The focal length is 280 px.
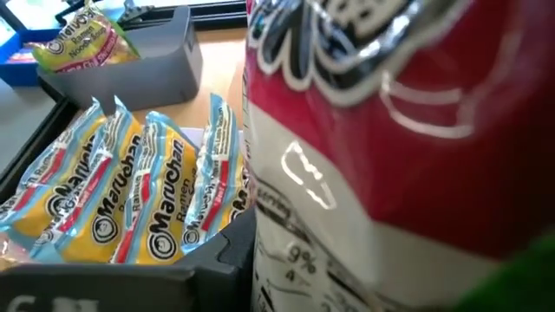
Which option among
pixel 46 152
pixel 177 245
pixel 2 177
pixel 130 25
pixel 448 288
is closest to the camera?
pixel 448 288

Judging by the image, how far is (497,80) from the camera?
45mm

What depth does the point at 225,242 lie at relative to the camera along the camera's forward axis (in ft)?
0.226

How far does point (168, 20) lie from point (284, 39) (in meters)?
0.581

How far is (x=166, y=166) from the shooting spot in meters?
0.216

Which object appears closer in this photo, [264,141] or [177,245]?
[264,141]

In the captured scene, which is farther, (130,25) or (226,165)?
(130,25)

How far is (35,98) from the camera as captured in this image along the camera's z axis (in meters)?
1.963

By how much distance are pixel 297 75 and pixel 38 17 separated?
3.747 m

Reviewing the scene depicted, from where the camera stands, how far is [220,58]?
1.556ft

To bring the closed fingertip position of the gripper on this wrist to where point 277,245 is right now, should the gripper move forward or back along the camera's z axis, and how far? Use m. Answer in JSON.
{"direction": "back", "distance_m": 0.046}

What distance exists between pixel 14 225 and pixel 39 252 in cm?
4.9

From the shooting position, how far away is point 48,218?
0.210m

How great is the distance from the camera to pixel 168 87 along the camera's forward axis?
383mm

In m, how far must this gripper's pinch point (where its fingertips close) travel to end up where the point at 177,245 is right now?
0.130

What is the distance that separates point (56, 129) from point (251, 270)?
0.469 m

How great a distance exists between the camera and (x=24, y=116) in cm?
184.5

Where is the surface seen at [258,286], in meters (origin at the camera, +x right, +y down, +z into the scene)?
(-0.005, 0.030, 0.067)

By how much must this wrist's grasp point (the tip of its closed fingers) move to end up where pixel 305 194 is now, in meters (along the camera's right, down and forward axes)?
(-0.005, -0.012, -0.051)

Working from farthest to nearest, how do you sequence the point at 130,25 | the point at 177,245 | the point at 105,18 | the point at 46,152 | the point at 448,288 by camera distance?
the point at 130,25 > the point at 105,18 > the point at 46,152 > the point at 177,245 > the point at 448,288

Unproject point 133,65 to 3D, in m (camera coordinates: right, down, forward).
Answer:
(-0.183, -0.118, 0.350)

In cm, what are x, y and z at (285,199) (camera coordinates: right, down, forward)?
(0.1, 0.9, 6.1)

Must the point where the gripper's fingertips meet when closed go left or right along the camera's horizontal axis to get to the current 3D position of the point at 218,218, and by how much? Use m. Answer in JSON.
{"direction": "left", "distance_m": 0.049}

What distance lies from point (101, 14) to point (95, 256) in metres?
0.351

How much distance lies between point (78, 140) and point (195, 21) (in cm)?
38.1

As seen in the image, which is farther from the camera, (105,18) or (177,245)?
(105,18)

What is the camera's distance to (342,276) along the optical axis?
0.185 feet
